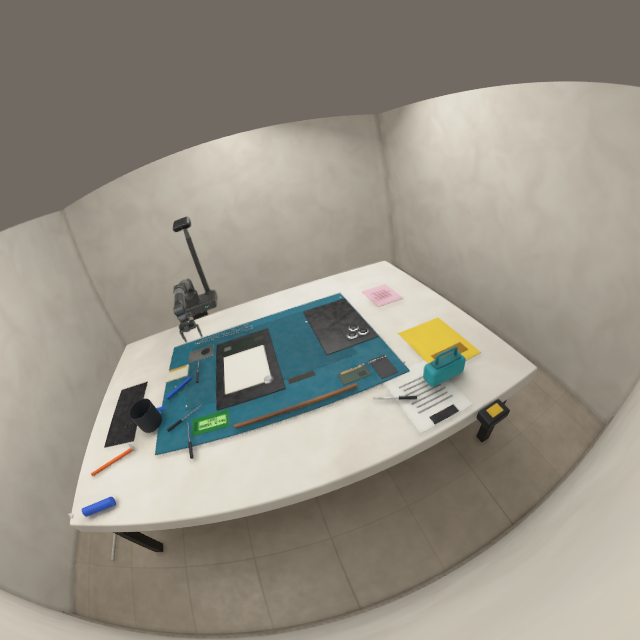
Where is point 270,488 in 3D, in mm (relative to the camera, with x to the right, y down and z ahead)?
(-201, 683, 951)

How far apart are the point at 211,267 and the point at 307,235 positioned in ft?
4.426

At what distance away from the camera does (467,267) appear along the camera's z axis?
2.616 m

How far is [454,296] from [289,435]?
2.667 meters

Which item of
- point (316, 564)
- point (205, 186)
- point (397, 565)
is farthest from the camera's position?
point (205, 186)

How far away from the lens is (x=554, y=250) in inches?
59.06

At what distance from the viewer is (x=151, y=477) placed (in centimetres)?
101.5

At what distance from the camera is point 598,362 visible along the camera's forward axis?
50.47 inches

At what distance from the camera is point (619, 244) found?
3.047 ft

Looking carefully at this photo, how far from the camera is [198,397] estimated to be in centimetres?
144.6

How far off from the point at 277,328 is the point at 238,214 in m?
1.984

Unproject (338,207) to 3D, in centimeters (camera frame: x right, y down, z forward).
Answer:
(25.1, -152.3, 348.5)

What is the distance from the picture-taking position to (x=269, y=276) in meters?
3.675

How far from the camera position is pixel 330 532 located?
1.295 meters

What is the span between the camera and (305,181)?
318.6 centimetres

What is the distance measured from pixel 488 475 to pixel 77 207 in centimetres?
497.3

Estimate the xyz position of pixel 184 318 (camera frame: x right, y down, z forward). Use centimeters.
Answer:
(-86.3, -1.0, 159.6)

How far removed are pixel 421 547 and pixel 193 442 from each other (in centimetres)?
139.0

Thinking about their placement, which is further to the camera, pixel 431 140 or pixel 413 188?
pixel 413 188

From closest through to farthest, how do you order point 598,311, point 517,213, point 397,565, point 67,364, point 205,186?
1. point 397,565
2. point 598,311
3. point 517,213
4. point 67,364
5. point 205,186

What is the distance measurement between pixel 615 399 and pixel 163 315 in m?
5.052

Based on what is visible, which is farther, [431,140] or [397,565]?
[431,140]

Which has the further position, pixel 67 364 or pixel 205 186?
pixel 205 186
